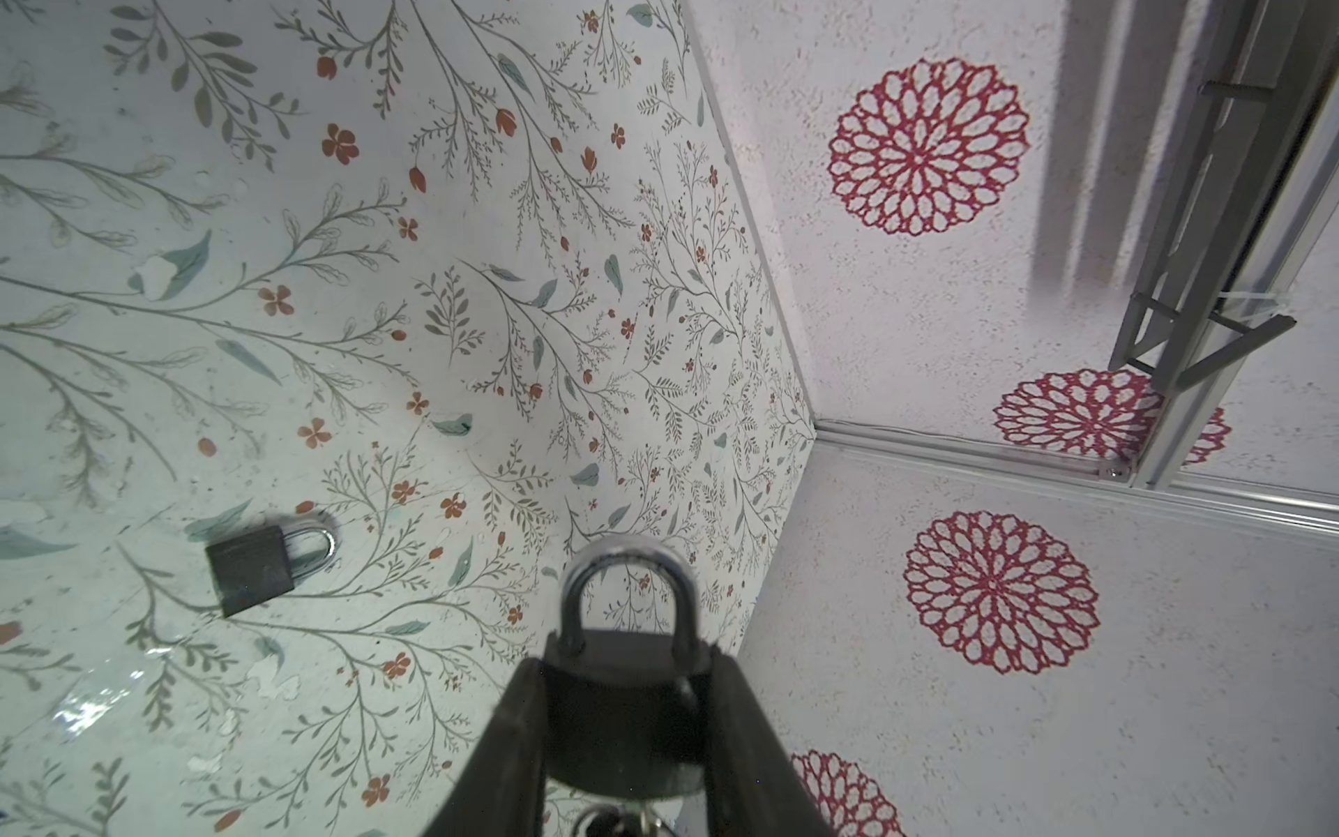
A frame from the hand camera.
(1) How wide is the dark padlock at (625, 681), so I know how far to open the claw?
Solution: 3.1 centimeters.
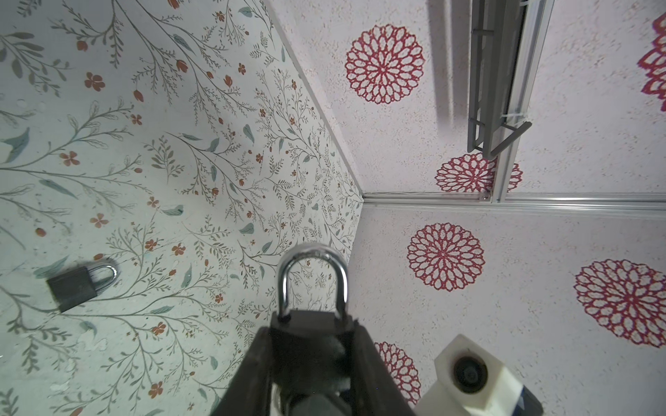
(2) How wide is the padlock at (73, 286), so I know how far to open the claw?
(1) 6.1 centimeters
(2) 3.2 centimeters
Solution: 2
